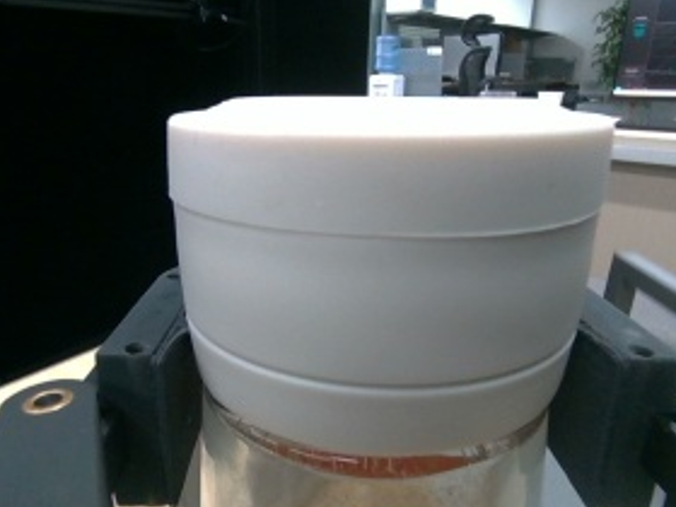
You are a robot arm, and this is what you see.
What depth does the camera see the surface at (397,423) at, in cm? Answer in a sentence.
Along the camera's viewing axis, the surface at (397,423) is 6 cm out.
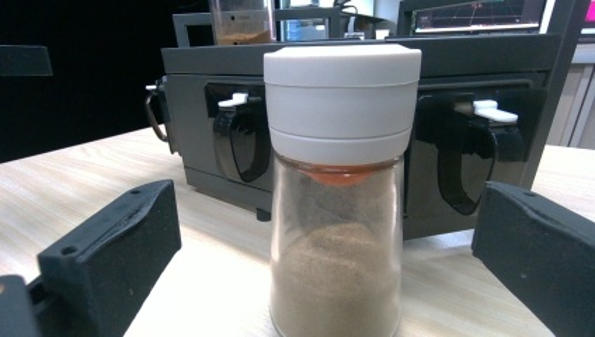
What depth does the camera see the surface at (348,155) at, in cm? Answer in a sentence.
Along the camera's viewing axis, the surface at (348,155) is 10 cm out.
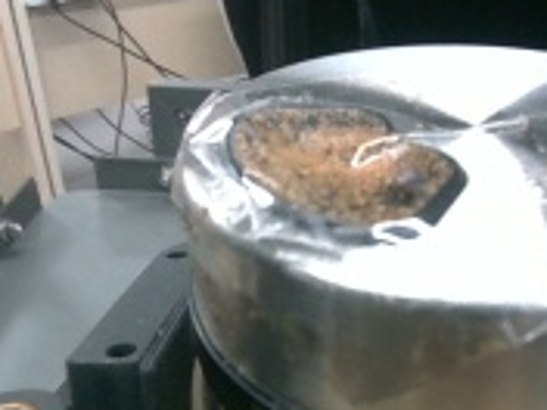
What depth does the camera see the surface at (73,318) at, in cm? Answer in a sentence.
Along the camera's viewing axis, the surface at (73,318) is 30 cm out.
